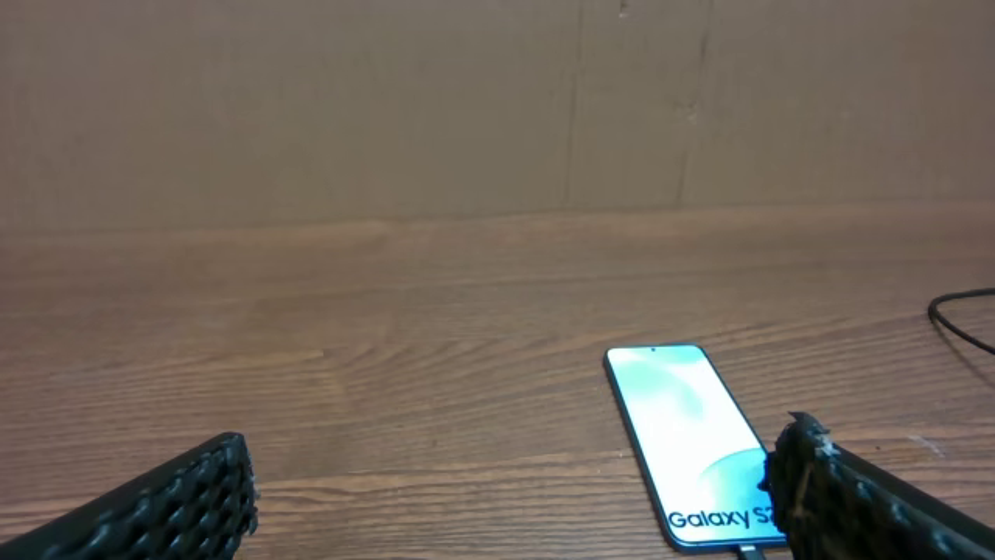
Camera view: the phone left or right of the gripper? right
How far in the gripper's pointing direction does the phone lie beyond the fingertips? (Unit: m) 0.159
